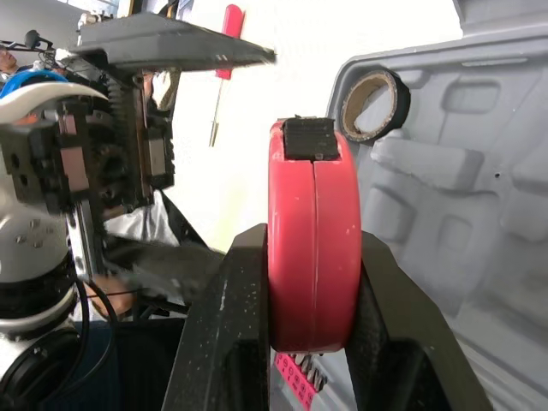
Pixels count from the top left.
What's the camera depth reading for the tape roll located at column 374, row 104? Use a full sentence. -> In this image, the depth of the tape roll located at column 374, row 104 is roughly 0.192 meters.
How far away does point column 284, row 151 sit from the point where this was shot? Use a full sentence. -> Along the camera's viewing axis, point column 284, row 151 is 0.076 meters out.
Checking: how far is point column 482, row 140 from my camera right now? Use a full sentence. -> Along the camera's viewing axis, point column 482, row 140 is 0.136 meters out.
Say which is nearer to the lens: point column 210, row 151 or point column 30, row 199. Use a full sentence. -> Out of point column 210, row 151 and point column 30, row 199, closest to the camera is point column 30, row 199.
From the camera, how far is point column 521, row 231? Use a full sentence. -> The camera depth at point column 521, row 231 is 0.121 meters.
